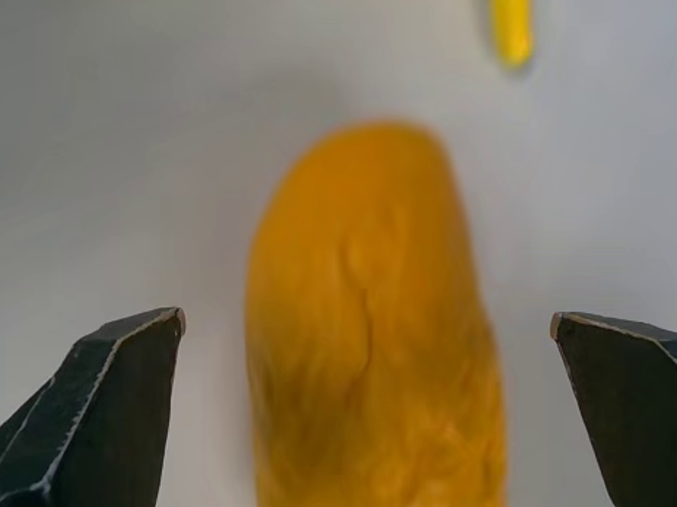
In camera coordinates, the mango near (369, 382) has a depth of 10.3 cm.
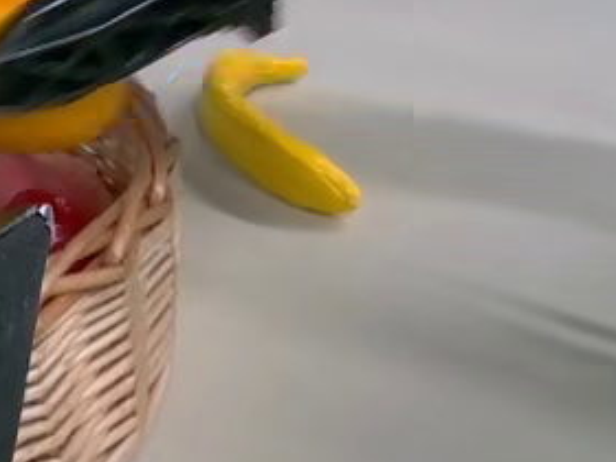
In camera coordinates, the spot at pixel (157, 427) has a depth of 31.0 cm.
